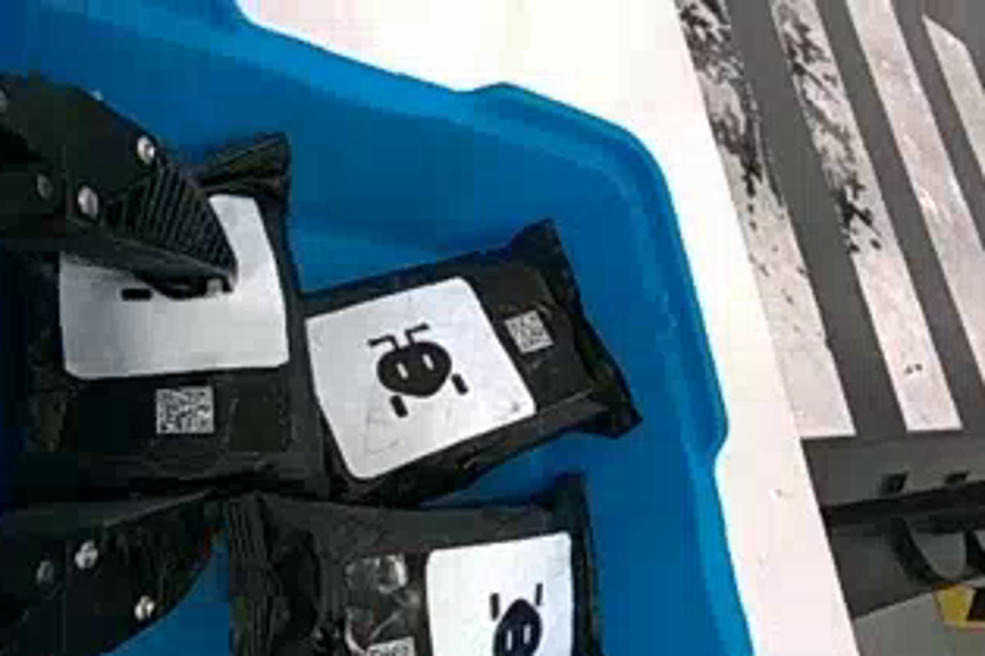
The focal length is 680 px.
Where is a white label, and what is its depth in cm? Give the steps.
Location: (415, 378)
Opposite edges: (386, 299), (445, 448)
Size in the image = √((445 − 386)² + (448 − 299)²) = 160 px
Physical size ≈ 5.1 cm
Depth = focal length × physical size ÷ size in the image = 680 × 5.1 ÷ 160 = 21.7 cm
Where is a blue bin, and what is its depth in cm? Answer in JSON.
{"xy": [434, 164], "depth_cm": 23.4}
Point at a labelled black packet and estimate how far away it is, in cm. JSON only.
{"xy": [167, 384], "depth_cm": 16.6}
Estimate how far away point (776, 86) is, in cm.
237.4
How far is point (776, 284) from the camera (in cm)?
195.2
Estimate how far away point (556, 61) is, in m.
0.376
